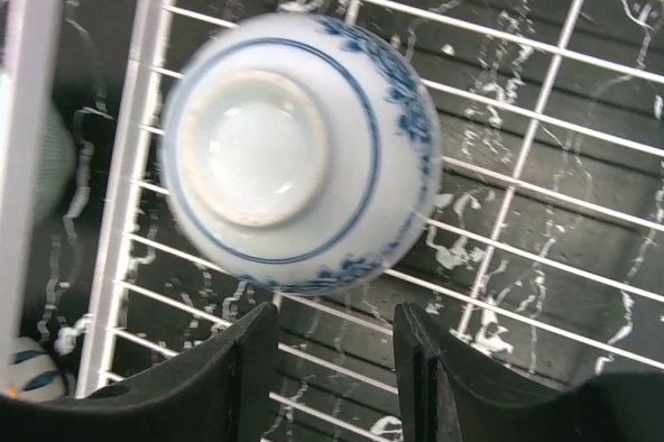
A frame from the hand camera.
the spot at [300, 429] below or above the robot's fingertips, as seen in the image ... below
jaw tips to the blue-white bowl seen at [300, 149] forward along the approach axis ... 0.031 m
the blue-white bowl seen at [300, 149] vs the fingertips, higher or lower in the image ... higher
